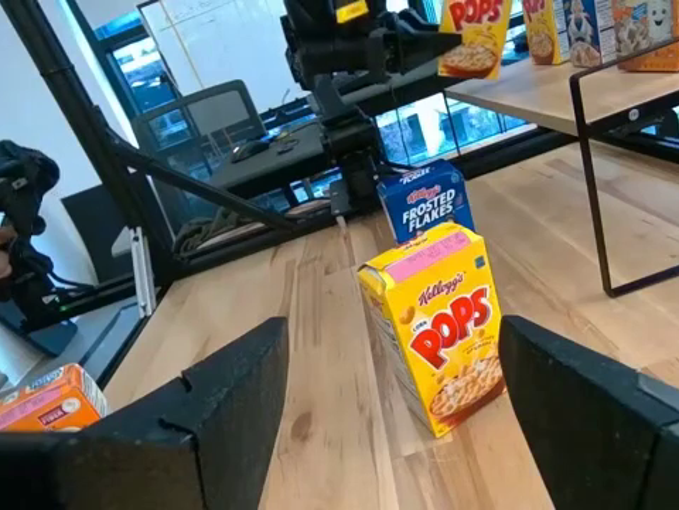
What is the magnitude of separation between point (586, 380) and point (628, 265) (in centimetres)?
39.3

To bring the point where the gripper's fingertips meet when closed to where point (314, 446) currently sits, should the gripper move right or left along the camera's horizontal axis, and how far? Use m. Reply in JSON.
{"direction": "left", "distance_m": 0.033}

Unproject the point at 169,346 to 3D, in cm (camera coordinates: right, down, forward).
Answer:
(-21.2, 11.4, 57.8)

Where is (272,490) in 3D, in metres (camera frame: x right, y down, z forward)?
(-0.046, 0.164, 0.318)

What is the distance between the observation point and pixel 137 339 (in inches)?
24.75

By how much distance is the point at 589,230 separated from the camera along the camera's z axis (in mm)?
470

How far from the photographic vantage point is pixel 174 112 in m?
1.714

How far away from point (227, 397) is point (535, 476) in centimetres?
25.2

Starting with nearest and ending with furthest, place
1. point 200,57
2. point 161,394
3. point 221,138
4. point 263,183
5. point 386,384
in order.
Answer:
point 161,394 < point 386,384 < point 263,183 < point 221,138 < point 200,57

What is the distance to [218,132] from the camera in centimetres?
175.7

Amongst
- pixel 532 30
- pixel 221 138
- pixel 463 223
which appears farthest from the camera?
pixel 221 138

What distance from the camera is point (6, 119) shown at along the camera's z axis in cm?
310.4

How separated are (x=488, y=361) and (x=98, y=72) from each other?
3943 mm

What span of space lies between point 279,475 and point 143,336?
380 millimetres

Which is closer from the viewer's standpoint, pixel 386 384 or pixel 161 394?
pixel 161 394

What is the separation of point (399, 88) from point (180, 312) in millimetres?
747

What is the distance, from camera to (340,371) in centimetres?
41.1

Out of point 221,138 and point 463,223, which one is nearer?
point 463,223

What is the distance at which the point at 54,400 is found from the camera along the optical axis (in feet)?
0.932

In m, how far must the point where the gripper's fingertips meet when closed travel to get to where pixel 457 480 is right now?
0.210

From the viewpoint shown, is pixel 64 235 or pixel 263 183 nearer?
pixel 263 183

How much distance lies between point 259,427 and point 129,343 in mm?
617

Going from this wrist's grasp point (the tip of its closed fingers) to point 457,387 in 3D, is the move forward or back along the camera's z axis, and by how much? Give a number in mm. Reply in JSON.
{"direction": "forward", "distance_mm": 189}

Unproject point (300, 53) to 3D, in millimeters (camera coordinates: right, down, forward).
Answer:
(-50, -261, 594)

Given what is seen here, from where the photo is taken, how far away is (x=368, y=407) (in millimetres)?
357

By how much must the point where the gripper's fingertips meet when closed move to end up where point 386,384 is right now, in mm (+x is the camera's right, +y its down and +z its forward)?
(24, 87, 264)

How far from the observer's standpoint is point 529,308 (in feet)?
1.292
